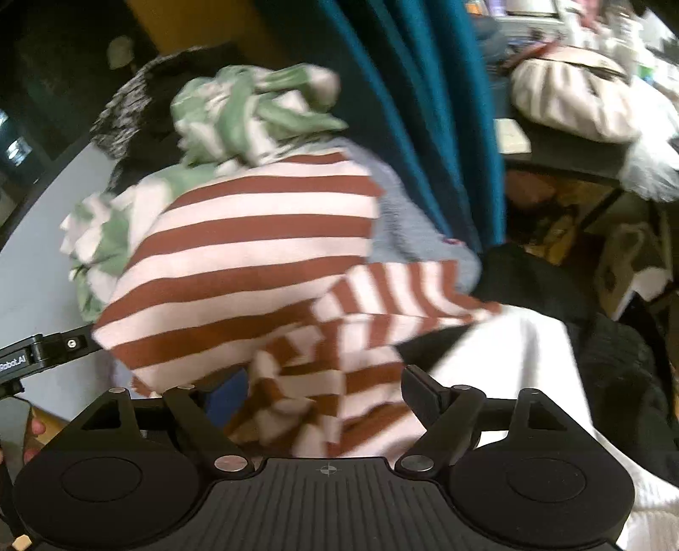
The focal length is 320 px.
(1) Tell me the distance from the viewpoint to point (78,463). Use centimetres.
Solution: 4.4 centimetres
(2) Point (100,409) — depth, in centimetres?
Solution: 6.8 centimetres
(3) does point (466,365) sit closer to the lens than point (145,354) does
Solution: nope
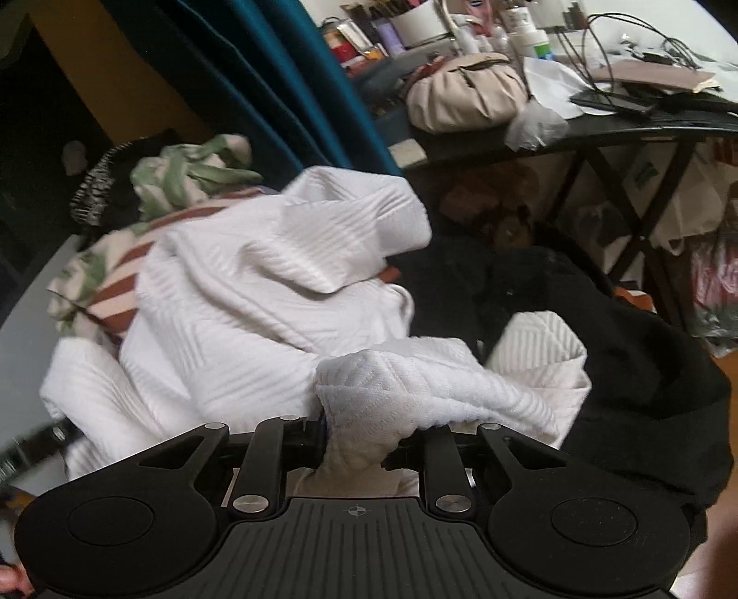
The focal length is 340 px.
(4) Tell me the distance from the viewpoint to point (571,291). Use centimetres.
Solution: 20.9 centimetres
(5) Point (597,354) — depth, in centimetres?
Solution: 18.3 centimetres
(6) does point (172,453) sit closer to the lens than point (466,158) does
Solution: yep
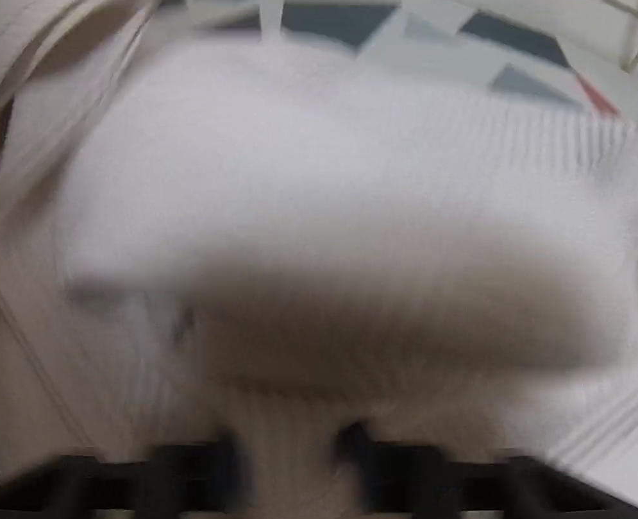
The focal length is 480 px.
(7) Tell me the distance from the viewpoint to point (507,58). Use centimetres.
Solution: 37.5 centimetres
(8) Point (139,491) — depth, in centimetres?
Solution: 6.9 centimetres
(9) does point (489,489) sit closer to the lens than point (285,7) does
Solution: yep
